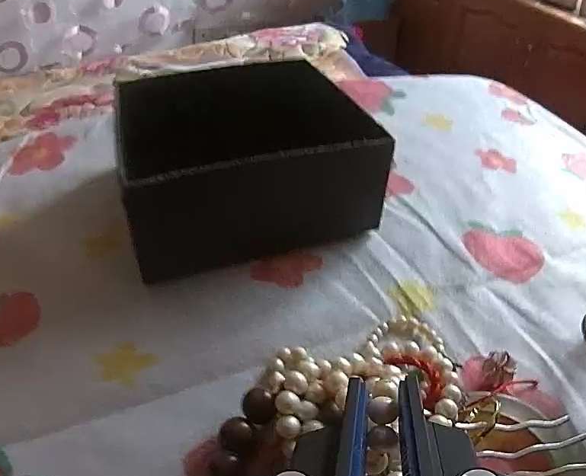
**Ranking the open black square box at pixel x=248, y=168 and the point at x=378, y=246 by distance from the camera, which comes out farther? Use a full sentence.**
Of the open black square box at pixel x=248, y=168 and the point at x=378, y=246, the one with the larger depth is the point at x=378, y=246.

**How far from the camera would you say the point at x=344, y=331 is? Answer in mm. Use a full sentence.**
The point at x=344, y=331 appears at a camera distance of 200 mm.

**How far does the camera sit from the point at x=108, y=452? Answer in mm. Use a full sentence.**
From the look of it, the point at x=108, y=452 is 153 mm from the camera.

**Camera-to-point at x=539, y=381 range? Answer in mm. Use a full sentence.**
The point at x=539, y=381 has a depth from the camera of 178 mm.

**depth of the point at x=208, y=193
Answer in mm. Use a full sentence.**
From the lens, the point at x=208, y=193 is about 197 mm away.

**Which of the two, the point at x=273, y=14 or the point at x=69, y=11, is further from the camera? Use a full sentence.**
Between the point at x=273, y=14 and the point at x=69, y=11, the one lying at greater depth is the point at x=273, y=14.

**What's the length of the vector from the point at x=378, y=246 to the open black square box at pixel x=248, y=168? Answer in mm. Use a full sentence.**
The real-world distance between the point at x=378, y=246 and the open black square box at pixel x=248, y=168 is approximately 87 mm.

